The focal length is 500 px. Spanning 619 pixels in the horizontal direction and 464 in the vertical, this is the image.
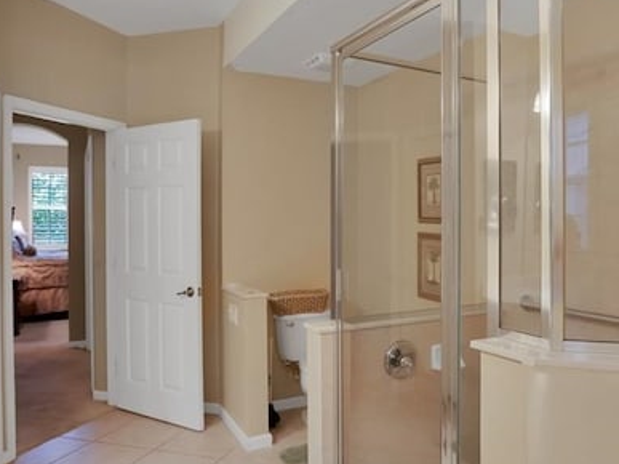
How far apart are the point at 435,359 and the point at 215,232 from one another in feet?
7.26

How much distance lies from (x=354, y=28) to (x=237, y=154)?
131cm

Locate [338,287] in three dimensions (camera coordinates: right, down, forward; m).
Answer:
(0.14, 0.25, 2.28)

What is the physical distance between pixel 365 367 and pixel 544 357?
1.09 metres

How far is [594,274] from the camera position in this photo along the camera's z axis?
5.63 ft

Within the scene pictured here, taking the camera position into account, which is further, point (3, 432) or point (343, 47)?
point (3, 432)

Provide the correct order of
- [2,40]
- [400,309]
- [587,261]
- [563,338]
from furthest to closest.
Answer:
[2,40] > [400,309] > [587,261] > [563,338]

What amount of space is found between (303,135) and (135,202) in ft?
4.17

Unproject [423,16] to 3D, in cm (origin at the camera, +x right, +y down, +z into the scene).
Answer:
(41, -78, 176)

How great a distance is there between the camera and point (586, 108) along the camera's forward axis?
1.71 meters

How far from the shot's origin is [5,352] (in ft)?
10.3

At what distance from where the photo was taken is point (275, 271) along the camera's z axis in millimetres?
3750

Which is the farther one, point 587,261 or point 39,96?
point 39,96

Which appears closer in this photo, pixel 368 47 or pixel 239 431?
pixel 368 47

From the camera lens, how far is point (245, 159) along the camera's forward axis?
3.64m

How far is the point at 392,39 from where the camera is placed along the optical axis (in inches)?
79.6

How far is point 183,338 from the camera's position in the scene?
11.4 feet

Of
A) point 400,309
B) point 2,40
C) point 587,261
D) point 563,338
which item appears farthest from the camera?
point 2,40

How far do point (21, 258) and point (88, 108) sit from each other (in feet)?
16.2

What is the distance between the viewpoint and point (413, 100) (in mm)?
2147

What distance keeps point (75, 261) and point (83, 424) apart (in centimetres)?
240

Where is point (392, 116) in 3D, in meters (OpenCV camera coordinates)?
(0.39, -0.54, 2.29)

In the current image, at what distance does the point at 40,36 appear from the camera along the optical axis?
3.28 meters
